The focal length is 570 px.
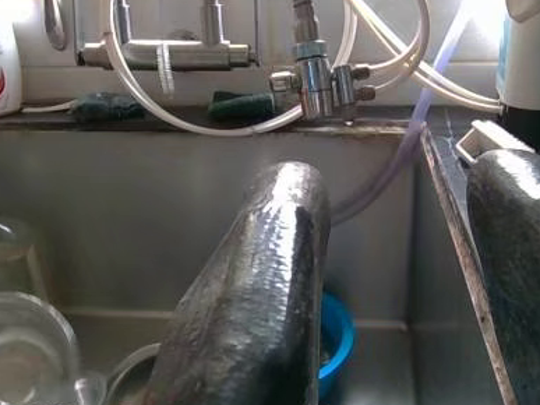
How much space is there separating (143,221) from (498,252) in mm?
539

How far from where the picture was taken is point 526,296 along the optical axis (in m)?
0.07

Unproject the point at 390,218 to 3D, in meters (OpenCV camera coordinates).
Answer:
(0.116, 0.015, 0.538)

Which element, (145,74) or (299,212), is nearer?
(299,212)

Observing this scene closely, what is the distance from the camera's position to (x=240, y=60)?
20.83 inches

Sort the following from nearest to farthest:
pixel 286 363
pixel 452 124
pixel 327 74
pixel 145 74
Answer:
pixel 286 363 < pixel 327 74 < pixel 452 124 < pixel 145 74

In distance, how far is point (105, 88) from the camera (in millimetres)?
604

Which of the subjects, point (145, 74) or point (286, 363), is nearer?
point (286, 363)

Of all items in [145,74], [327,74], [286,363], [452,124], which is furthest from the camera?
[145,74]

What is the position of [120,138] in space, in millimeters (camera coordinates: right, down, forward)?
(-148, -64, 564)

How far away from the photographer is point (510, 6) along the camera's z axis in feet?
1.26

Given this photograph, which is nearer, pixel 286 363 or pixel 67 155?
pixel 286 363

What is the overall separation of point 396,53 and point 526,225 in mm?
417

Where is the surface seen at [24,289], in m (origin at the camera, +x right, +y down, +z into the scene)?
(-0.250, 0.088, 0.593)

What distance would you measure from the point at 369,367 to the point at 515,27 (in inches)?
12.61

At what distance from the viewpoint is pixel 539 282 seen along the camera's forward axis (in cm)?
6.6

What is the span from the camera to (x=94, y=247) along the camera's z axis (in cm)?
61.4

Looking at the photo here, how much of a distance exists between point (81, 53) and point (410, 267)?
0.38 metres

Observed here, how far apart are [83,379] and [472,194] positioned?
18.21 inches

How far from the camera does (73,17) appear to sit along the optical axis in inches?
22.45

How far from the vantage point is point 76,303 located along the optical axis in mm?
640

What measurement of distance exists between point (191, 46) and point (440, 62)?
9.20 inches

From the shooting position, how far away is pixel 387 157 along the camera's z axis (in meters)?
0.52
